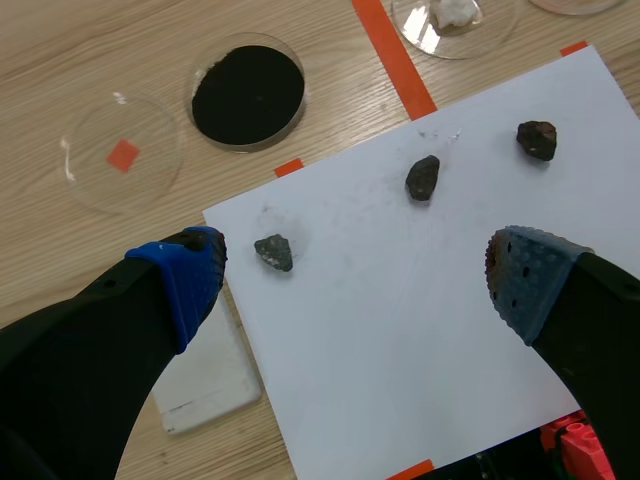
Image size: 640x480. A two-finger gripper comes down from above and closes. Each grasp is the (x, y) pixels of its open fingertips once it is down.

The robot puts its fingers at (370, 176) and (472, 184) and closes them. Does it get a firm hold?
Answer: Yes

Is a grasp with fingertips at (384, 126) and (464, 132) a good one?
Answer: No

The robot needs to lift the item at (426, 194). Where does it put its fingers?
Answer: [[390, 176], [452, 185]]

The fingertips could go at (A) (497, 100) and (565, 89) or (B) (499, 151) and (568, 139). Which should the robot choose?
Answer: B

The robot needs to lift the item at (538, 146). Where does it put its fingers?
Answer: [[503, 148], [563, 141]]

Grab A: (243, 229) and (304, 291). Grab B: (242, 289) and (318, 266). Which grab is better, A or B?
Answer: A

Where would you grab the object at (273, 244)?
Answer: [[259, 277], [298, 228]]

